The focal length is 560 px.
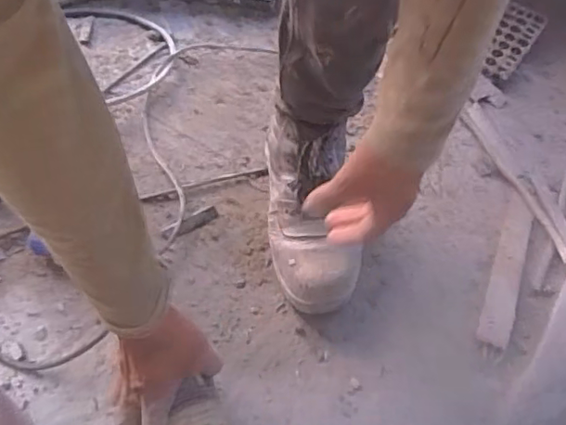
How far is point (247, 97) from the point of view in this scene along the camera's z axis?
0.883 m

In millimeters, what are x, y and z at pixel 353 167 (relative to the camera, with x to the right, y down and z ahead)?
(60, -38, 473)

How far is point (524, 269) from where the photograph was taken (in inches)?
27.45

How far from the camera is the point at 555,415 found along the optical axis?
479 millimetres

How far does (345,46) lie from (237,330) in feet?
1.102

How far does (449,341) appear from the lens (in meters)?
0.644

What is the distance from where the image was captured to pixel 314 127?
0.631 metres

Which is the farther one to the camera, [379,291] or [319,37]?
[379,291]

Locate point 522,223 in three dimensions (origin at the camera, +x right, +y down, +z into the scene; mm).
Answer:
(316, 14, 740)

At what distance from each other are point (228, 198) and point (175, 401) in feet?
0.997

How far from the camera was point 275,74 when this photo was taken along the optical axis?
0.915 meters

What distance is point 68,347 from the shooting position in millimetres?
634

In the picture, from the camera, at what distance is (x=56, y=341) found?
638 millimetres

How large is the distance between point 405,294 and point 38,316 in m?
0.434

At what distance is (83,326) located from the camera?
2.121 feet

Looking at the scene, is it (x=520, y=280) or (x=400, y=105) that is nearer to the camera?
(x=400, y=105)

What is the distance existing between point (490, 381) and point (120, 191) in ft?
1.470

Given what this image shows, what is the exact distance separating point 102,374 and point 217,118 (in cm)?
40.9

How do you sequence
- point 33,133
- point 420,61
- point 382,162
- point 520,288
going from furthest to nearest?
point 520,288 → point 382,162 → point 420,61 → point 33,133

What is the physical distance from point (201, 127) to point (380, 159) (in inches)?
17.37

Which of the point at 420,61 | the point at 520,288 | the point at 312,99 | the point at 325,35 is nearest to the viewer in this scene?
the point at 420,61

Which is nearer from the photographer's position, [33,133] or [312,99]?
[33,133]

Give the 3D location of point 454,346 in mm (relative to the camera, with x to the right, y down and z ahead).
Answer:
(195, 153, 641)
